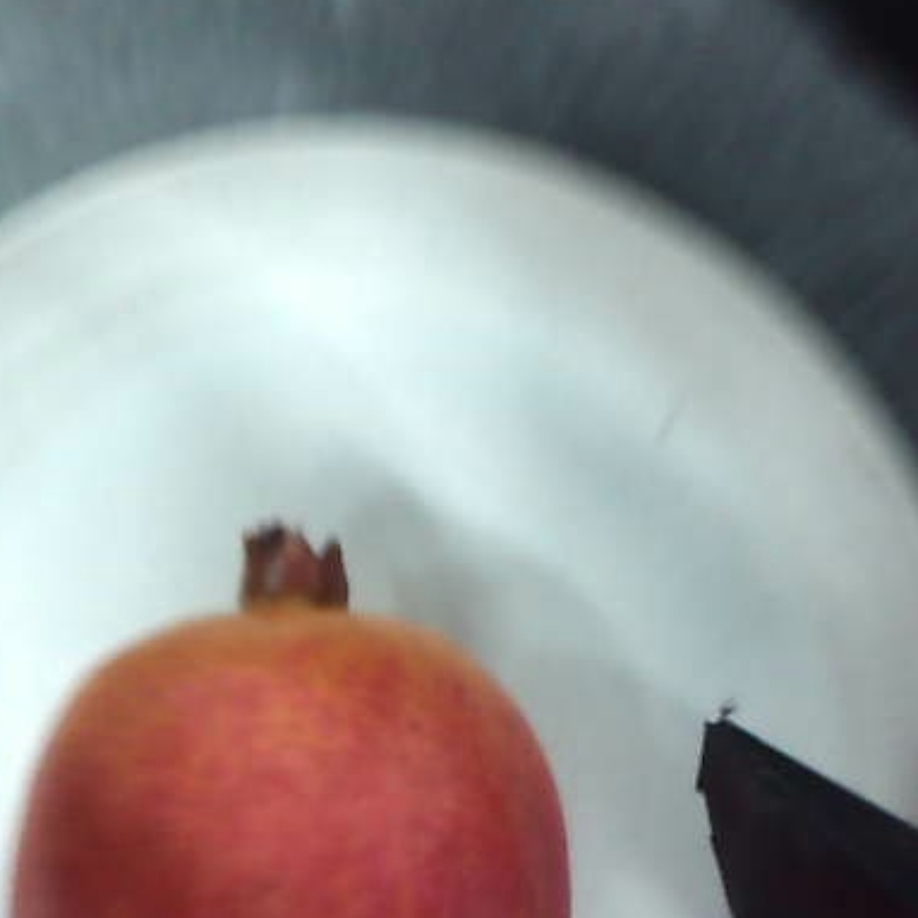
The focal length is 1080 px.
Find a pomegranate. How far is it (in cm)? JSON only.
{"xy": [296, 876], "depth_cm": 10.9}
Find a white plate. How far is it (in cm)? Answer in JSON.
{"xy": [583, 451], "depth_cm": 18.5}
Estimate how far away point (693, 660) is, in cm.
17.9
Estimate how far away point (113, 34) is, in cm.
21.0
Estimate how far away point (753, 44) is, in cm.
18.8
